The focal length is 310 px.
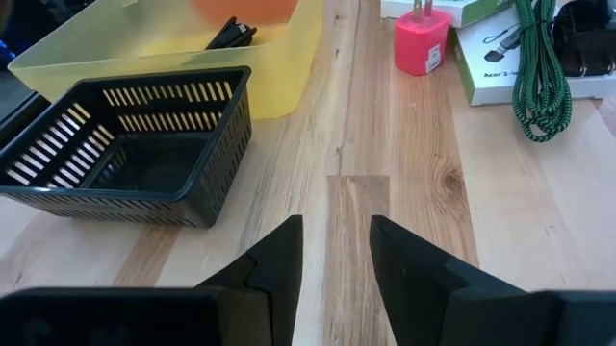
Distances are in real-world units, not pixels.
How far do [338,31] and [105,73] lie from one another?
0.737ft

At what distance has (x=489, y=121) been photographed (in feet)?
0.70

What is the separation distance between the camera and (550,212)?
0.16 m

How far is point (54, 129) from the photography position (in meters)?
0.23

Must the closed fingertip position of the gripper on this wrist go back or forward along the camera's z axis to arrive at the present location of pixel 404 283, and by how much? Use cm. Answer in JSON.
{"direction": "back", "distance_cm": 3.3}

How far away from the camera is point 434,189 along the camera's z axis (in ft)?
0.61

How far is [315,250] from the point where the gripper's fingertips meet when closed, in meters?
0.07

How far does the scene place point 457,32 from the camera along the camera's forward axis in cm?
26.0

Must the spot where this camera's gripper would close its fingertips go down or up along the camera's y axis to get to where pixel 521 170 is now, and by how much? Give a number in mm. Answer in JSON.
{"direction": "up", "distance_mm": 22}

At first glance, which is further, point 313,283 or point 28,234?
point 28,234

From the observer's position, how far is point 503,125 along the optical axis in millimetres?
208

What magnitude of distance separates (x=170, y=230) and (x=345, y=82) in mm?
183

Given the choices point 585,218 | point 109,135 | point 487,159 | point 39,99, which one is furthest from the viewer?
point 39,99

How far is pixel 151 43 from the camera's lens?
39.6 centimetres

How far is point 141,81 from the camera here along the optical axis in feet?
0.76

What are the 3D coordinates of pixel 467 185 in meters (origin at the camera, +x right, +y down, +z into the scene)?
(0.093, 0.005, 0.184)

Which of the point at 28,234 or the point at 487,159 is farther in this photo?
the point at 28,234

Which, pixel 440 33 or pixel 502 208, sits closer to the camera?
pixel 502 208

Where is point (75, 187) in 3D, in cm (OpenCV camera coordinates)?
(-17.9, 0.9, 23.5)

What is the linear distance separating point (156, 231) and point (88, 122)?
0.12 metres

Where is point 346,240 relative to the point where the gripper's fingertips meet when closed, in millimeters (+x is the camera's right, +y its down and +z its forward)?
(11, 18, 67)

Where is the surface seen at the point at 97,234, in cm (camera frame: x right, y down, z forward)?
(-14.5, 4.1, 21.1)

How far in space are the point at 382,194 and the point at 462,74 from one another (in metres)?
0.13

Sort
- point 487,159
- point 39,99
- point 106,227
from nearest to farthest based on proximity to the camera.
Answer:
1. point 487,159
2. point 106,227
3. point 39,99

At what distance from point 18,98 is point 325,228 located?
378mm

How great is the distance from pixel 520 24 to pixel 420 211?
19.3 cm

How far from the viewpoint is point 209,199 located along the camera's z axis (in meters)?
0.17
